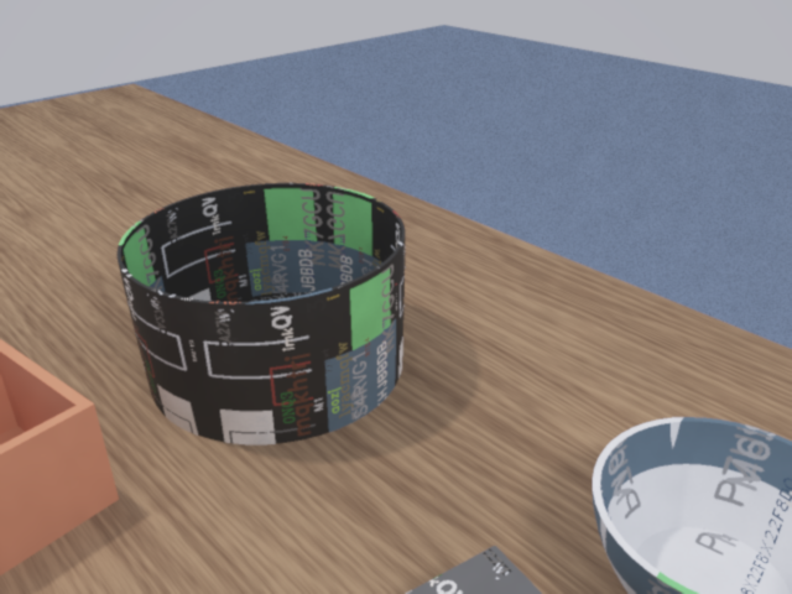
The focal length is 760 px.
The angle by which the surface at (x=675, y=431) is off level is 83°.
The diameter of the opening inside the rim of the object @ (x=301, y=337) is 16.1 centimeters.
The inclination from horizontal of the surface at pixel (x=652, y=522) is 57°.
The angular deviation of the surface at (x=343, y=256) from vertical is 2°.
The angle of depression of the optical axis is 29°.
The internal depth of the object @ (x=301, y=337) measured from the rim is 8.3 centimeters.
